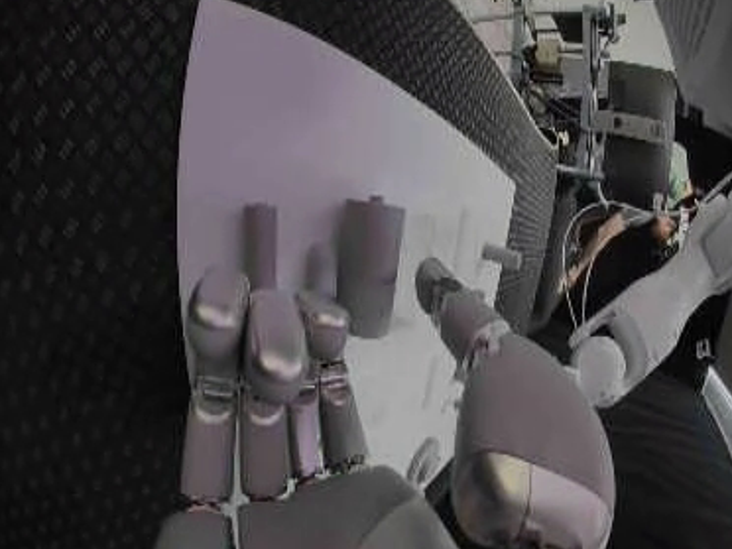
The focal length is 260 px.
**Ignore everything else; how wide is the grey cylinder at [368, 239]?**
3.3 cm.

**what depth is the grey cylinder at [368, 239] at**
13.2 cm.

